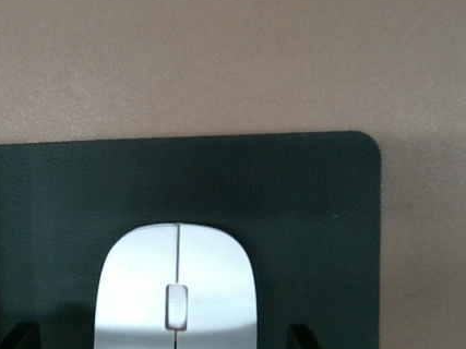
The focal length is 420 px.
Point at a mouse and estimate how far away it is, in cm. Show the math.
Position in the image: (176, 310)
Edge pixels: (94, 334), (255, 334)
Span in pixels = 255 - 94 = 161 px
Physical span: about 5.8 cm
Depth = focal length * physical span / span in pixels = 420 * 5.8 / 161 = 15.1 cm
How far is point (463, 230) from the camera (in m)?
0.17
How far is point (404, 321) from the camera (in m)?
0.17
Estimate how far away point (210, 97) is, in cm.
16.2
